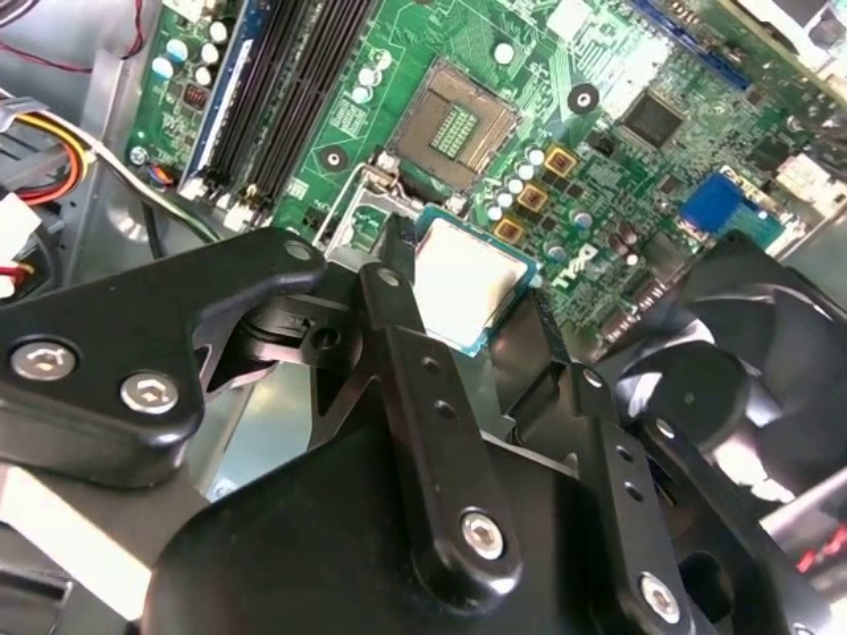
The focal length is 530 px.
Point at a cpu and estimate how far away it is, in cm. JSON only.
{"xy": [470, 283], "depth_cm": 15.1}
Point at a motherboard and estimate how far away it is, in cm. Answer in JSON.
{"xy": [635, 199], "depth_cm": 23.2}
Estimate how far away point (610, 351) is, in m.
0.21
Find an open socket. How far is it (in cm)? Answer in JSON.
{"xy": [457, 128], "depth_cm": 21.7}
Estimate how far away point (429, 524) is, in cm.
6.2
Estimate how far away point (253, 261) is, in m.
0.10
